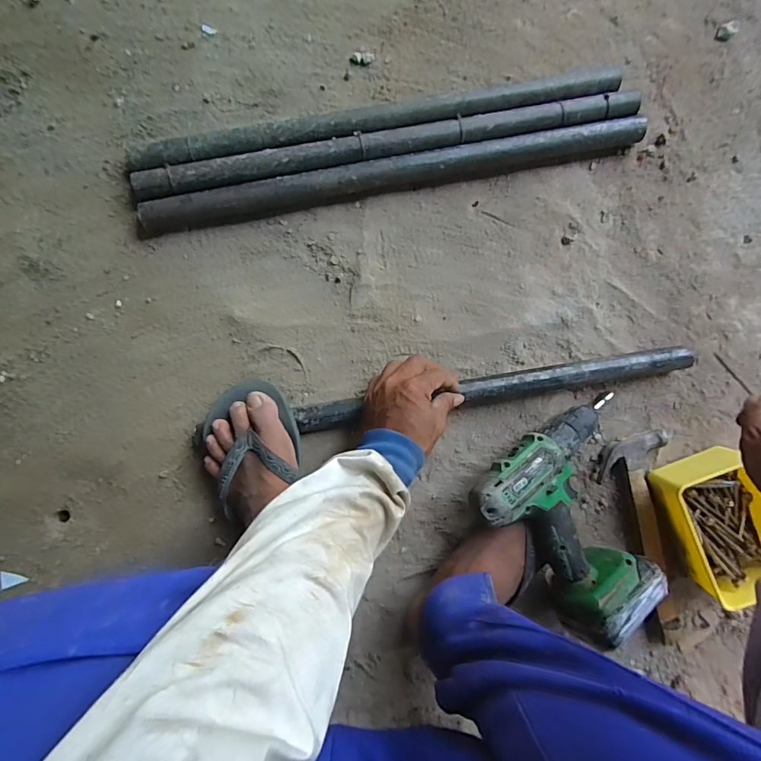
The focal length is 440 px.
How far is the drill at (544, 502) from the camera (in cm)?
50.8
